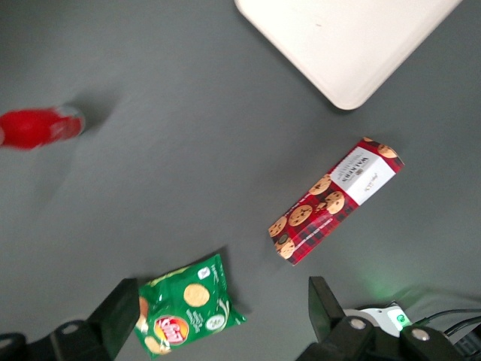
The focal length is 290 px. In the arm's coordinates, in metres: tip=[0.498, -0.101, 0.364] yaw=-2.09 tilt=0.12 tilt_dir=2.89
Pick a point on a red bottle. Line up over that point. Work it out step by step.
Red bottle: pixel (37, 127)
Where the gripper would land: (227, 156)
Gap right in the picture: about -0.217 m
Gap up in the picture: about 0.068 m
Picture right, in the arm's axes = (cos(yaw), sin(yaw)) = (cos(-2.09), sin(-2.09)) = (-0.496, -0.868)
Picture up, in the arm's axes = (-sin(yaw), cos(yaw)) = (0.868, -0.496)
Move = gap right * picture right + gap up * picture up = -0.217 * (-0.496, -0.868) + 0.068 * (0.868, -0.496) = (0.167, 0.155) m
Goal = tip + move = (0.498, -0.101) + (0.167, 0.155) = (0.665, 0.054) m
Distance to move = sqrt(0.167^2 + 0.155^2) = 0.228 m
Already lined up (within 0.02 m)? 0.228 >= 0.02, so no
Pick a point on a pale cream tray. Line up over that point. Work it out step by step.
Pale cream tray: pixel (345, 37)
Where the gripper would land: (227, 156)
Gap right in the picture: about 0.192 m
Gap up in the picture: about 0.187 m
Picture right, in the arm's axes = (cos(yaw), sin(yaw)) = (cos(-2.09), sin(-2.09)) = (-0.496, -0.868)
Picture up, in the arm's axes = (-sin(yaw), cos(yaw)) = (0.868, -0.496)
Move = gap right * picture right + gap up * picture up = 0.192 * (-0.496, -0.868) + 0.187 * (0.868, -0.496) = (0.067, -0.259) m
Goal = tip + move = (0.498, -0.101) + (0.067, -0.259) = (0.565, -0.360) m
Distance to move = sqrt(0.067^2 + (-0.259)^2) = 0.268 m
Already lined up (within 0.02 m)? 0.268 >= 0.02, so no
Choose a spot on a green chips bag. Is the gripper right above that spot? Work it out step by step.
Green chips bag: pixel (184, 312)
Where the gripper would land: (227, 156)
Gap right in the picture: about -0.082 m
Gap up in the picture: about -0.262 m
Picture right, in the arm's axes = (cos(yaw), sin(yaw)) = (cos(-2.09), sin(-2.09)) = (-0.496, -0.868)
Picture up, in the arm's axes = (-sin(yaw), cos(yaw)) = (0.868, -0.496)
Move = gap right * picture right + gap up * picture up = -0.082 * (-0.496, -0.868) + (-0.262) * (0.868, -0.496) = (-0.187, 0.201) m
Goal = tip + move = (0.498, -0.101) + (-0.187, 0.201) = (0.311, 0.100) m
Distance to move = sqrt((-0.187)^2 + 0.201^2) = 0.275 m
Lined up (within 0.02 m)? 0.275 >= 0.02, so no
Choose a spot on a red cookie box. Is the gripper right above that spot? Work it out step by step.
Red cookie box: pixel (334, 199)
Where the gripper would land: (227, 156)
Gap right in the picture: about 0.167 m
Gap up in the picture: about -0.056 m
Picture right, in the arm's axes = (cos(yaw), sin(yaw)) = (cos(-2.09), sin(-2.09)) = (-0.496, -0.868)
Picture up, in the arm's axes = (-sin(yaw), cos(yaw)) = (0.868, -0.496)
Move = gap right * picture right + gap up * picture up = 0.167 * (-0.496, -0.868) + (-0.056) * (0.868, -0.496) = (-0.131, -0.117) m
Goal = tip + move = (0.498, -0.101) + (-0.131, -0.117) = (0.367, -0.218) m
Distance to move = sqrt((-0.131)^2 + (-0.117)^2) = 0.176 m
Lined up (within 0.02 m)? 0.176 >= 0.02, so no
